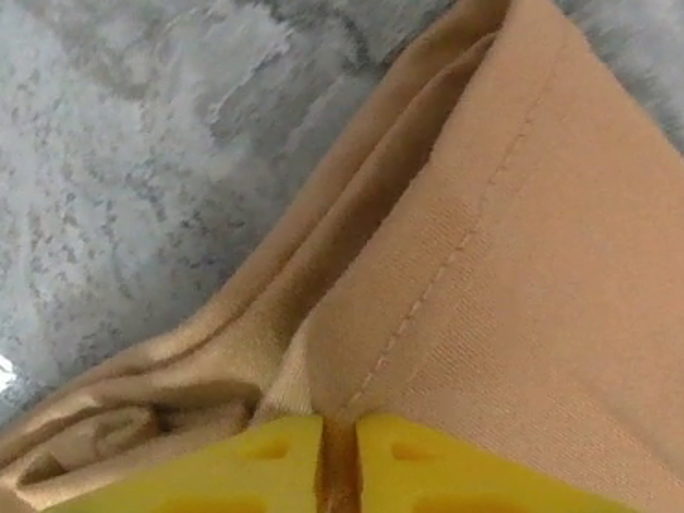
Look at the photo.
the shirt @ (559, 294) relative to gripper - 38 mm right, 1 mm up, 34 mm forward
